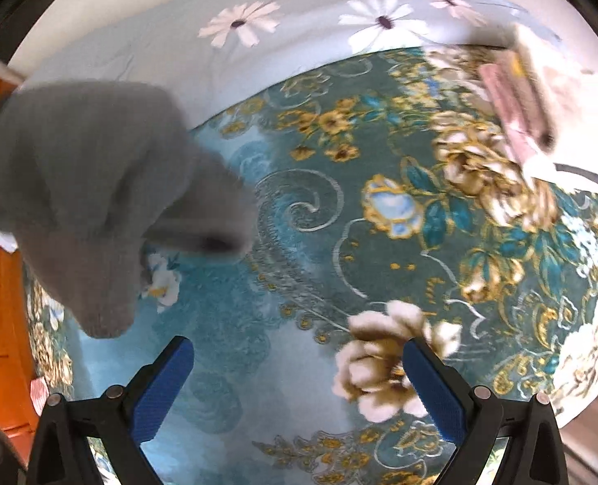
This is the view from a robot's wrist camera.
<question>From where this photo was taken, how far away is the spot at pixel (235, 92), in centimeters? Format: JSON</question>
<answer>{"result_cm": 37.2}</answer>
<question>From where this photo was taken, how far away is the spot at pixel (261, 464), in centimeters? Format: JSON</question>
<answer>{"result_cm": 26.7}</answer>
<question>From where this photo was taken, how far away is the spot at pixel (128, 367), in centimeters? Format: JSON</question>
<answer>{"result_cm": 36.0}</answer>
